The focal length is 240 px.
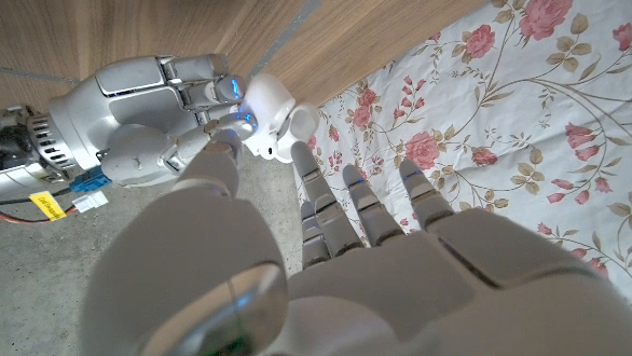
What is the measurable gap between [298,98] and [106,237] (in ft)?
1.958

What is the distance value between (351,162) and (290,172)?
0.393m

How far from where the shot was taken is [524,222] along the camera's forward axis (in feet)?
1.360

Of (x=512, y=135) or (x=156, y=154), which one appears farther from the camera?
(x=512, y=135)

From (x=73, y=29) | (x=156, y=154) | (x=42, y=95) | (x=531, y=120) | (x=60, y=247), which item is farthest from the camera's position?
(x=60, y=247)

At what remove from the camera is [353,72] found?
23.02 inches

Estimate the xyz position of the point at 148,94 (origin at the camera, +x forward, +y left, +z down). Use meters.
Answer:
(0.186, 0.127, -0.058)

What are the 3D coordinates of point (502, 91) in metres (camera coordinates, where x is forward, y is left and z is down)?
(0.428, -0.333, -0.142)

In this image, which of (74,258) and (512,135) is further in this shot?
(74,258)

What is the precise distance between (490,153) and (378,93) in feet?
0.943

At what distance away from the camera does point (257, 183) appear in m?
0.926

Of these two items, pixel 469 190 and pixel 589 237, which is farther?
pixel 469 190

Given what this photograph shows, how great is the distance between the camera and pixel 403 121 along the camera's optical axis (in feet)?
1.870

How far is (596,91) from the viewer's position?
1.125ft

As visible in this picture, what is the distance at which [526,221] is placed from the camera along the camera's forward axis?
0.412 m

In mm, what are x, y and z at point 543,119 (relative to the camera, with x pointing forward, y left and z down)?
(389, -373, -88)

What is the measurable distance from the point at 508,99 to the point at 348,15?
31.0 cm

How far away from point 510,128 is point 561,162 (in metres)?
0.087

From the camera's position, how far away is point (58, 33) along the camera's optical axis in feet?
1.149

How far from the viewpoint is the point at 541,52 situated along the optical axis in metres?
0.386

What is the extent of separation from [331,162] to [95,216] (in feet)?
2.096

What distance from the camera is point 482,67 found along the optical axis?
1.469ft

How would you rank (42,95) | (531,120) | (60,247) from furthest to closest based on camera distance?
(60,247)
(42,95)
(531,120)
